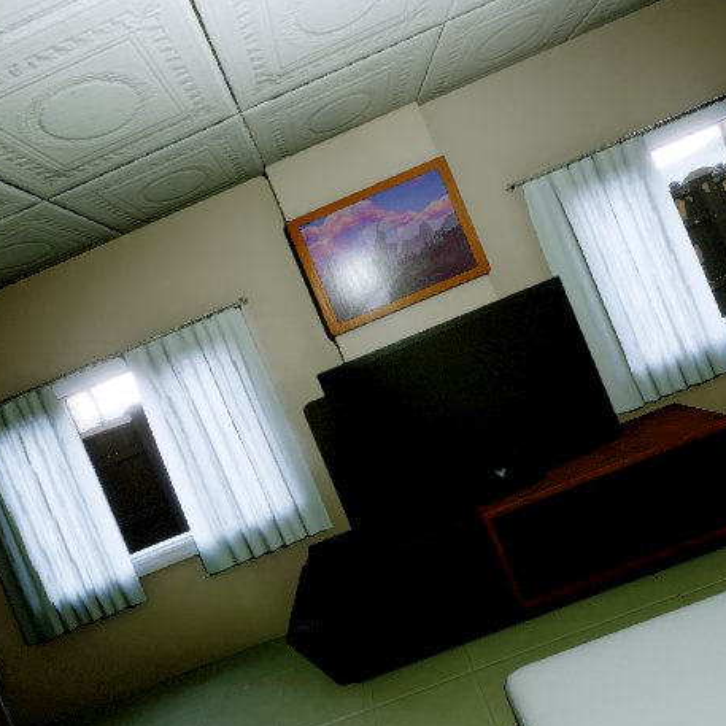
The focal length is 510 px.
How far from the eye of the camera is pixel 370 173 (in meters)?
3.08

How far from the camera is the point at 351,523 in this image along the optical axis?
335 cm

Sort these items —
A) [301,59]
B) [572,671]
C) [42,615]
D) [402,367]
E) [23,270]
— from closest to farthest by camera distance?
[572,671]
[301,59]
[402,367]
[23,270]
[42,615]

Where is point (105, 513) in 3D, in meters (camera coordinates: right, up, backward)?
(-1.68, -0.98, -3.19)

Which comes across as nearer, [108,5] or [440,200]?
[108,5]

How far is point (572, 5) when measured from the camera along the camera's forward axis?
107 inches

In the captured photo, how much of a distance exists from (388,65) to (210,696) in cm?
361

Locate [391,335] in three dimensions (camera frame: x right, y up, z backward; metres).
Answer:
(0.16, 0.17, -3.16)

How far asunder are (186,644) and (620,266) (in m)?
3.67

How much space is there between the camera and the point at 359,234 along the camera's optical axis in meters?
3.05

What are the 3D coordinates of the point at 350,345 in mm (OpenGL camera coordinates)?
(-93, 116, -3147)

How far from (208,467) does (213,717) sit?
135 centimetres

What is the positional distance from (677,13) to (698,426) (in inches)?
99.0

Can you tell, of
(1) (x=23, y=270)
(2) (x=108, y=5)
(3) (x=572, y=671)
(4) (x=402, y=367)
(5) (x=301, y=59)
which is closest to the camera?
(2) (x=108, y=5)

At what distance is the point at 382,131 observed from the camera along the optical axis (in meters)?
3.06

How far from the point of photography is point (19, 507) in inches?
124

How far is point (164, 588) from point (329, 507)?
122 cm

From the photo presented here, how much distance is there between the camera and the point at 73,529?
10.4ft

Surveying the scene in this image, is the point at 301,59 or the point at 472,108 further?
the point at 472,108

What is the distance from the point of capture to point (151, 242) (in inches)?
123

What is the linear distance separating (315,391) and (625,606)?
193cm

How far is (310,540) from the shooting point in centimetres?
334
